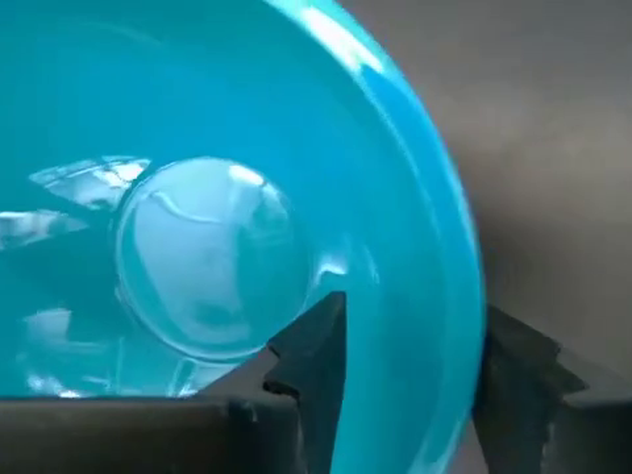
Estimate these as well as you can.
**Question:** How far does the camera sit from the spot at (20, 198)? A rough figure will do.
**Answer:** Approximately 6 in.

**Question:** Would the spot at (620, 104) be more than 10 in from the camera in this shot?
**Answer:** no

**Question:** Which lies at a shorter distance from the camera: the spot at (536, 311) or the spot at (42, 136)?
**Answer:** The closer one is the spot at (42, 136).

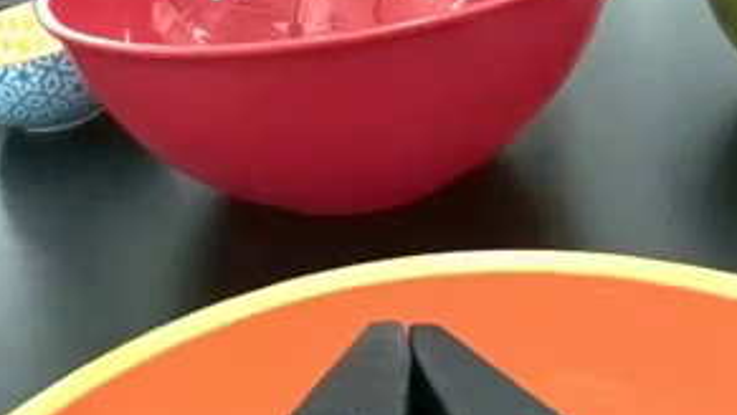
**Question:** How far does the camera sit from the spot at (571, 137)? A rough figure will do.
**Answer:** Approximately 17 in.

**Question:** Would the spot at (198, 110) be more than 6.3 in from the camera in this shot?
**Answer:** yes

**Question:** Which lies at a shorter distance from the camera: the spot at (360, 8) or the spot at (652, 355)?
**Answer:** The closer one is the spot at (652, 355).

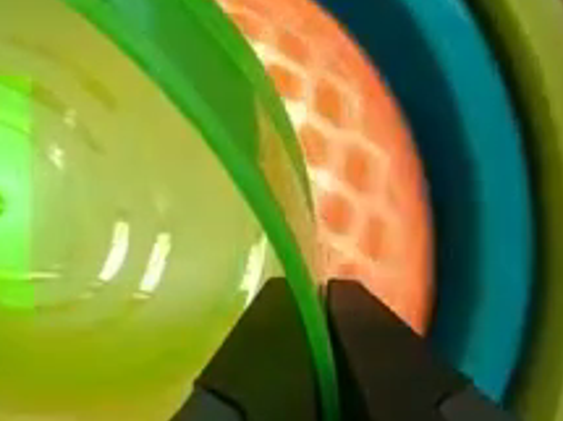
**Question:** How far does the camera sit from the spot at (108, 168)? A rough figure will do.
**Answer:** Approximately 5 in.

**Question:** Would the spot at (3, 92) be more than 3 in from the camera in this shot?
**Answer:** yes

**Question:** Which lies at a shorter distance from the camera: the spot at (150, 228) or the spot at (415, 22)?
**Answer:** The closer one is the spot at (150, 228).

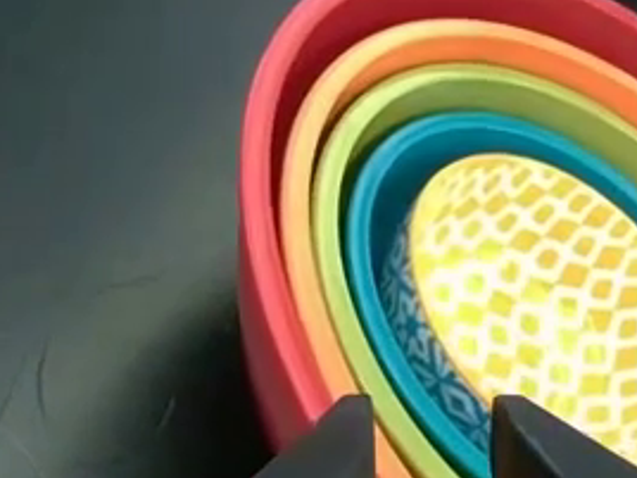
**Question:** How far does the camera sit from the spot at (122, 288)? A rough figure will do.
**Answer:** Approximately 11 in.

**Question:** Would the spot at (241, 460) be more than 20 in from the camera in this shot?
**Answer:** no

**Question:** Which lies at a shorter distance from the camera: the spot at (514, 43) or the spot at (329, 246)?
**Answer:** The closer one is the spot at (329, 246).

